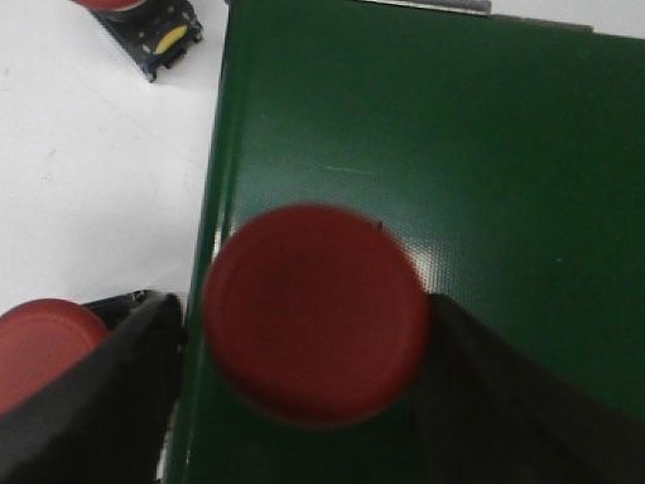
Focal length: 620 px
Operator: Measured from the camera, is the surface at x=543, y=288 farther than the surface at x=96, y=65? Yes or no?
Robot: no
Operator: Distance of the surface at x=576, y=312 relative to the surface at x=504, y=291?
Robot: It's about 2.2 centimeters.
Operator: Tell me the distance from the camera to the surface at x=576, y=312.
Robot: About 18.7 centimeters.
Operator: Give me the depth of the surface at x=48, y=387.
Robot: 8.7 centimeters from the camera.
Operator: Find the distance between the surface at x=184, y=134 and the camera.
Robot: That's 24.7 centimeters.
